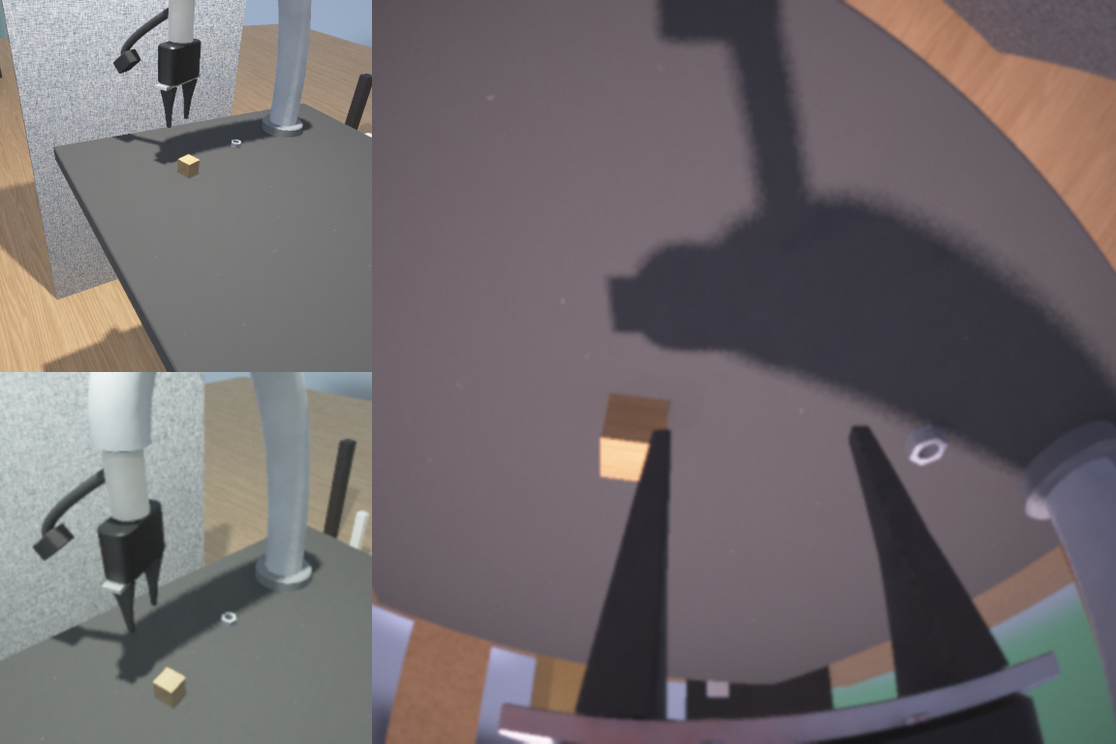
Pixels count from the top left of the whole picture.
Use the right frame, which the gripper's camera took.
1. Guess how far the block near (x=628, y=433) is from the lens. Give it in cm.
18.4cm.
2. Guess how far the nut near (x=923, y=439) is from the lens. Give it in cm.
22.4cm.
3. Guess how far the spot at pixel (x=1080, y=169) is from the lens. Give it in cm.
87.7cm.
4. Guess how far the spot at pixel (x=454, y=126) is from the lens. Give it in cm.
11.5cm.
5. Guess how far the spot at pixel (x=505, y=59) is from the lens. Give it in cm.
10.4cm.
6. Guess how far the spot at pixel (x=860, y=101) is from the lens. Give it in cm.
12.6cm.
